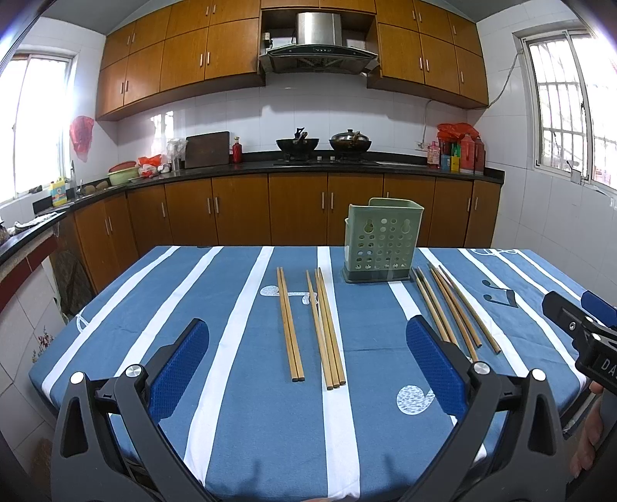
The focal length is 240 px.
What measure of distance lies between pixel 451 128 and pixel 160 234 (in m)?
2.665

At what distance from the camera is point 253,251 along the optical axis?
556 mm

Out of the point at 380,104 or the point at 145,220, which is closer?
the point at 145,220

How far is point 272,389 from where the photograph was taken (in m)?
0.224

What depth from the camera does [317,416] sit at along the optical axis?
19.3cm

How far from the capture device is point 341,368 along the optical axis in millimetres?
246

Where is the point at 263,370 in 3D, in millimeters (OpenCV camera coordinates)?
(-51, 138, 247)

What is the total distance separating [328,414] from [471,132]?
2.422 metres

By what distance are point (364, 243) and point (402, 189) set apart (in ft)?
4.335

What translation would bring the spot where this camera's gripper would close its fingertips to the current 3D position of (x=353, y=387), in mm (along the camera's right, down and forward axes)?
(50, 114, 94)

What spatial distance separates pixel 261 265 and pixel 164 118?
2166 mm

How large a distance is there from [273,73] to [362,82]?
790mm

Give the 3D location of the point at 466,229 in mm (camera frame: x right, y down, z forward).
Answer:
(1313, -177, 1657)

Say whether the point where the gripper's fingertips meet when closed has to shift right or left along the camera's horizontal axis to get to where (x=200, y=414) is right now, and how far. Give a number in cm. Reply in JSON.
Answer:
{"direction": "left", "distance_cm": 10.8}

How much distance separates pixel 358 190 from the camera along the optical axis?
4.980 feet

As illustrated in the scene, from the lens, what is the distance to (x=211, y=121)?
5.796 feet

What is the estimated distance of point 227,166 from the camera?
1656mm

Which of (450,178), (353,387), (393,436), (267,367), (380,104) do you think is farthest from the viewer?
(380,104)

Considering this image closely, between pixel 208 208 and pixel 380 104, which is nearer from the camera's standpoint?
pixel 208 208

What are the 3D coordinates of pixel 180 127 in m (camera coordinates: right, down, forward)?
(-1.171, -1.139, 1.756)

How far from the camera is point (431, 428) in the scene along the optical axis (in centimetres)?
16.2

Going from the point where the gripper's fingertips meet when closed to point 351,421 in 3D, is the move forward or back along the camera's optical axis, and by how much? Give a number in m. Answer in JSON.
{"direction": "forward", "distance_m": 0.055}

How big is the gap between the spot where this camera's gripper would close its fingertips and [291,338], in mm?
183

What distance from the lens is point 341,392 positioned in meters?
0.220

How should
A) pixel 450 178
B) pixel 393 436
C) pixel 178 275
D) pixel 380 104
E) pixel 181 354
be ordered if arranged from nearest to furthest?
pixel 181 354, pixel 393 436, pixel 178 275, pixel 450 178, pixel 380 104

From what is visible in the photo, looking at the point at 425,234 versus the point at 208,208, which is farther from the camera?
the point at 425,234

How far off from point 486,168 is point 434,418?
7.696 feet
